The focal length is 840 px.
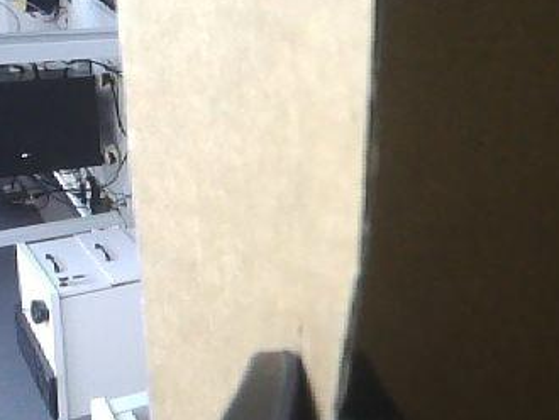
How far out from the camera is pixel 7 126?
985 mm

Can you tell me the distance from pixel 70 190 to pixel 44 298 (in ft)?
0.799

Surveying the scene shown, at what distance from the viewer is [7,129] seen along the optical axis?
38.79 inches

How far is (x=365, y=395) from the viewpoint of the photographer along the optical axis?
100 millimetres

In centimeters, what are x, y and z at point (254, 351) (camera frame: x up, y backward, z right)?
(-2.0, -12.0, -0.3)

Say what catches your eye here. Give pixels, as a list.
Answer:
- board [244,80]

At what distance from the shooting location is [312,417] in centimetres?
10.3

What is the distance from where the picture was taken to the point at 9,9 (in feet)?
3.509

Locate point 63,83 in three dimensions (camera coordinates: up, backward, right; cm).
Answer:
(15.1, -100.5, -25.7)

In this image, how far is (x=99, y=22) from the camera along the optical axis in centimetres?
103.1

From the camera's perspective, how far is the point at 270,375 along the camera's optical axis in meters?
0.108

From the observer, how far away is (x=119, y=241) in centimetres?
90.8
